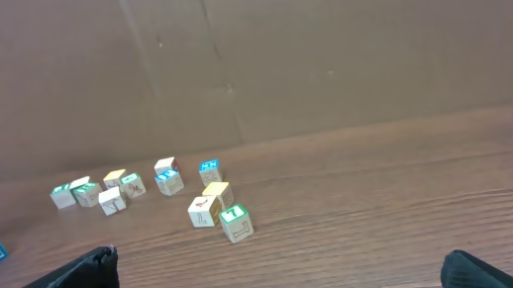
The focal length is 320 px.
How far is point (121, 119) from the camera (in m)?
0.653
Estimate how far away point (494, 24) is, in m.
0.528
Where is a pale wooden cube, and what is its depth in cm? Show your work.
Pixel: (110, 198)
Opposite edges: (106, 190), (117, 211)
Size in the image = √((117 - 106)² + (211 - 190)²) = 24 px
Physical size ≈ 3.8 cm
Distance = focal length · physical size / size in the image = 320 · 3.8 / 24 = 50.7 cm
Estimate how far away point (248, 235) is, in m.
0.392
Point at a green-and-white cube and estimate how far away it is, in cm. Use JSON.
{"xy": [61, 195], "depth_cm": 55.1}
